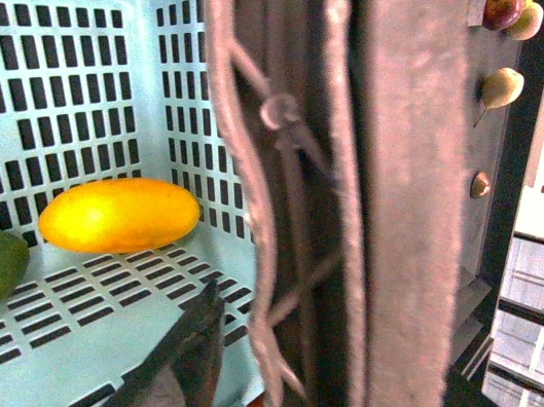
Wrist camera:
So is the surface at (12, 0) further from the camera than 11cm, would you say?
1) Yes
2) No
1) Yes
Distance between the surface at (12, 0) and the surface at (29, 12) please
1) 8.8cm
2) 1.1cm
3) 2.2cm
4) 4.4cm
2) 1.1cm
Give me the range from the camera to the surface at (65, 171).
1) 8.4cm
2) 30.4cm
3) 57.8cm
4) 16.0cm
2) 30.4cm
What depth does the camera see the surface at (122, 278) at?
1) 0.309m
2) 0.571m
1) 0.309m
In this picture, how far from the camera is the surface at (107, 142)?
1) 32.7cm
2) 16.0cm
1) 32.7cm
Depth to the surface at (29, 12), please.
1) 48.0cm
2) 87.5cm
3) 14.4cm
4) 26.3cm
4) 26.3cm
